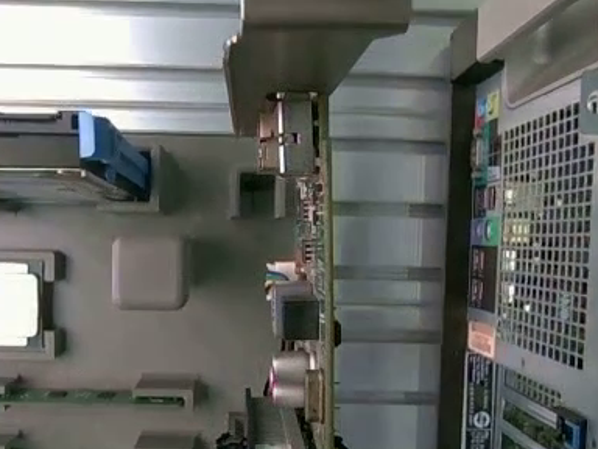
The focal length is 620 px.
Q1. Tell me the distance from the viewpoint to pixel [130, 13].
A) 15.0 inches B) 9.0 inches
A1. A

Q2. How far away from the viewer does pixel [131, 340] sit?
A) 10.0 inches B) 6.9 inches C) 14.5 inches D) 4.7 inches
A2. C

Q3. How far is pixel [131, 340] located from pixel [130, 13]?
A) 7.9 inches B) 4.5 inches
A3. A

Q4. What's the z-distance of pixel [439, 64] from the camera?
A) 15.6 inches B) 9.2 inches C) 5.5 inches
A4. A

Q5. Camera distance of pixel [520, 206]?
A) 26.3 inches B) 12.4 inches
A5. B

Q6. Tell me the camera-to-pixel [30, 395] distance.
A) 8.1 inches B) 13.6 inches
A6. B

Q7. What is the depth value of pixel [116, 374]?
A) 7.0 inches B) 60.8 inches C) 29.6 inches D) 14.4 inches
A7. D

